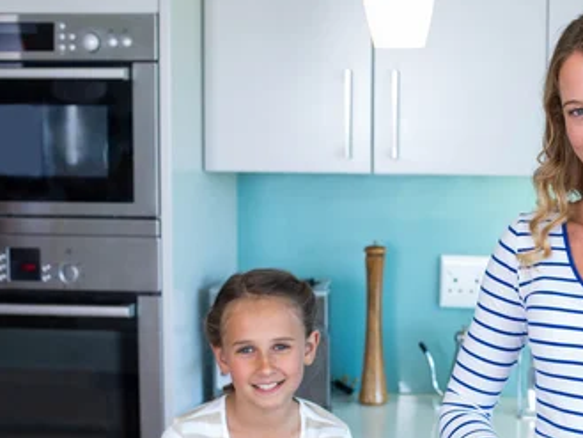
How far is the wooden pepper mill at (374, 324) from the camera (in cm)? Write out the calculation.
Opposite edges: (373, 244), (373, 405)
True span ≈ 38.9 cm
Apparent span = 405 − 244 = 161 px
Focal length ≈ 1290 px
Distance = focal length × true span ÷ apparent span = 1290 × 38.9 ÷ 161 = 311.7 cm
